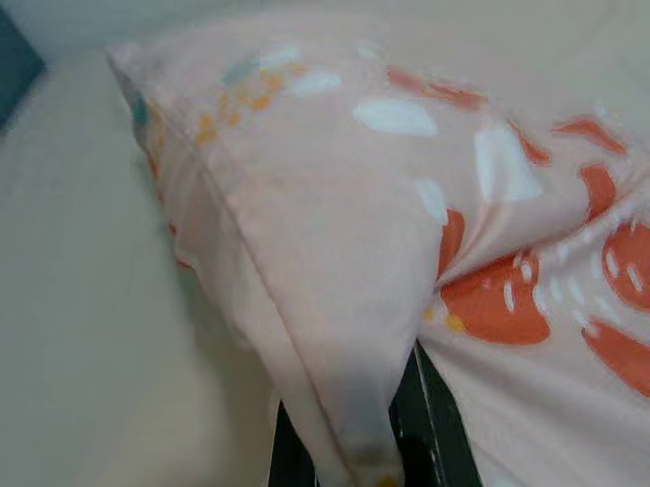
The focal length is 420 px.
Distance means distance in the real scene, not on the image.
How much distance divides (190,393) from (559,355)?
0.893ft

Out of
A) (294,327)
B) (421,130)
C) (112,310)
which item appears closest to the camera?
(294,327)

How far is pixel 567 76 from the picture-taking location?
17.64 inches

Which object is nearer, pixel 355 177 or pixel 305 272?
pixel 305 272

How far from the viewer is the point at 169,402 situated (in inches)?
12.25

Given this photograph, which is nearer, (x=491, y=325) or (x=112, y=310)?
(x=491, y=325)

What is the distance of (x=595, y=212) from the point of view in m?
0.14

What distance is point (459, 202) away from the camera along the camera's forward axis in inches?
4.34

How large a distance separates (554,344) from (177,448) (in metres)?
0.27

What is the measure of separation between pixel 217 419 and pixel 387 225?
0.26 meters

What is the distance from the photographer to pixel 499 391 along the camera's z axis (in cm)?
10.8

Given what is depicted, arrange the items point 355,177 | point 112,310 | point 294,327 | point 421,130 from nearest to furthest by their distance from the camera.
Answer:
point 294,327
point 355,177
point 421,130
point 112,310

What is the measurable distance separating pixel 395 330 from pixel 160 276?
37.1 centimetres

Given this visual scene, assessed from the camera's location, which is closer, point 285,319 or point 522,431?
point 285,319

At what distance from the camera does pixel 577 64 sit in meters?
0.46

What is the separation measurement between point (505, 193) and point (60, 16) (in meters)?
1.06

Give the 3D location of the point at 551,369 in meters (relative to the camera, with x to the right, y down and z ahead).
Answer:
(0.060, 0.034, 0.111)

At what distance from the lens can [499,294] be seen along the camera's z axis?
12.3 cm

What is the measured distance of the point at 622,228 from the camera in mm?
141

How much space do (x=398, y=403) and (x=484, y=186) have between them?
76 mm

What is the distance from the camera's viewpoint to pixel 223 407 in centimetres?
29.7

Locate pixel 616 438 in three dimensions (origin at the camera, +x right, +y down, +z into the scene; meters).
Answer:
(0.070, 0.048, 0.101)

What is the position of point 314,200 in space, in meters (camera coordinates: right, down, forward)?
(-0.003, -0.009, 0.087)
